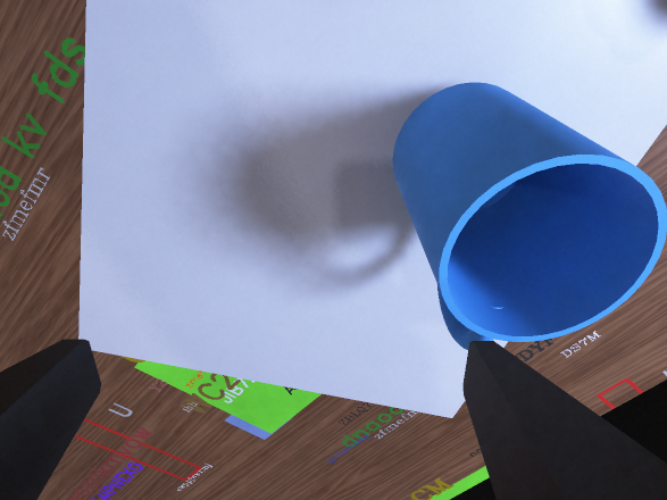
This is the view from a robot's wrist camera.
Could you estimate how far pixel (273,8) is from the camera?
~8.1 inches.
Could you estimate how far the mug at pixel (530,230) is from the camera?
~8.9 inches.
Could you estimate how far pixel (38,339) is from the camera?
~12.2 inches.
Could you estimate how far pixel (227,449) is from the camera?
~15.2 inches.
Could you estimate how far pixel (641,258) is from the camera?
~6.4 inches.
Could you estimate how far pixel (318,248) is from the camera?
~10.9 inches.
